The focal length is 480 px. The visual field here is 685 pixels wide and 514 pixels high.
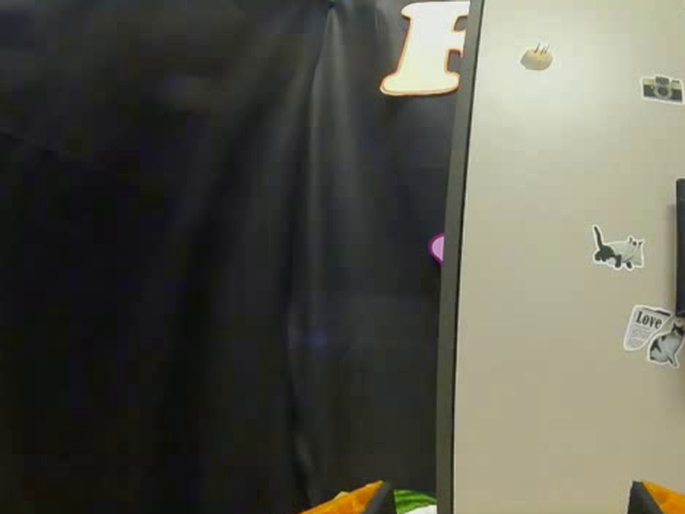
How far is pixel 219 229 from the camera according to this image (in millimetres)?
763

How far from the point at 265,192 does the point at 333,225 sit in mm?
161

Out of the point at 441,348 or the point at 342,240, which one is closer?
the point at 441,348

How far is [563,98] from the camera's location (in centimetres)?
40.9

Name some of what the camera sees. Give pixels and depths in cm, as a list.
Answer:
- beige shoe cabinet (573, 192): 39.4 cm

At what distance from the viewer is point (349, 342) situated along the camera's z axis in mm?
912

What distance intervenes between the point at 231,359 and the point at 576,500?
1.974ft

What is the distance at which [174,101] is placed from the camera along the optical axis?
610 millimetres

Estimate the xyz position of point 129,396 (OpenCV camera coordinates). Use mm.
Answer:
(-303, 194, 559)

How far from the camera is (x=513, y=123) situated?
0.423 meters

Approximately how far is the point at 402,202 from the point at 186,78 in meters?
0.488

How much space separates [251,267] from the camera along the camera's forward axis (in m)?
0.857

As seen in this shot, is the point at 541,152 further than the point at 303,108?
No

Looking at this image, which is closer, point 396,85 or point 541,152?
point 541,152

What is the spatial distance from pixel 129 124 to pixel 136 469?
19.43 inches

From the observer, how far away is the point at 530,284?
40.0 centimetres

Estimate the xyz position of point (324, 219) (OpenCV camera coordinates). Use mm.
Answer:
(-38, -84, 950)

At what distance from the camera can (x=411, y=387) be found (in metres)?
0.868
